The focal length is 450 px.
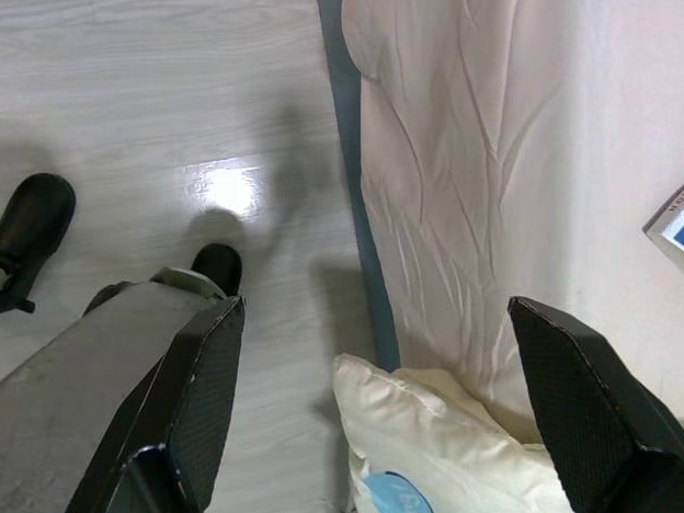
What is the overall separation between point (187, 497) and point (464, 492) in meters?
0.257

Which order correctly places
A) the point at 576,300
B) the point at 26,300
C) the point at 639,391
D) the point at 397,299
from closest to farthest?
1. the point at 639,391
2. the point at 576,300
3. the point at 397,299
4. the point at 26,300

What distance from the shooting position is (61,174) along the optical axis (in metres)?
0.579

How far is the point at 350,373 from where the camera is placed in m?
0.355

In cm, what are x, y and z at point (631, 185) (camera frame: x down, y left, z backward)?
(-3.4, -13.9, -21.0)

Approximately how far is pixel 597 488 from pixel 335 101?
1.997 feet

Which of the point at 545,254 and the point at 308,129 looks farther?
the point at 308,129

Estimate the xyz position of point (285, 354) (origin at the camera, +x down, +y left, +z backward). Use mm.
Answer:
(152, 88, -692)

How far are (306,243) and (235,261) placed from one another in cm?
10.7

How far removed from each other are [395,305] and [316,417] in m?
0.363

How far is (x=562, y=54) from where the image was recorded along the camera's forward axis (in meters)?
0.202

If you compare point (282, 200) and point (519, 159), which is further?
point (282, 200)

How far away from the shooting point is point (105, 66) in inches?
22.11

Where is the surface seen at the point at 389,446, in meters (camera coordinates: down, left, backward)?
(0.140, -0.035, -0.327)

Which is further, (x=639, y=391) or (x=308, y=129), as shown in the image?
(x=308, y=129)

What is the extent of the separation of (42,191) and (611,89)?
0.614m

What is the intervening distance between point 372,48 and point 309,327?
44.6cm

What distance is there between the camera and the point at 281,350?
0.690 meters

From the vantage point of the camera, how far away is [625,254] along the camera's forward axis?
219 mm

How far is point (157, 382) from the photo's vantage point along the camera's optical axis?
0.076 meters

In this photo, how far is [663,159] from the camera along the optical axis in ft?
0.680

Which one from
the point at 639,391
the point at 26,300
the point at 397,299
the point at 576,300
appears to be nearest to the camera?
the point at 639,391

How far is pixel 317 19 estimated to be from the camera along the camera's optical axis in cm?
59.9
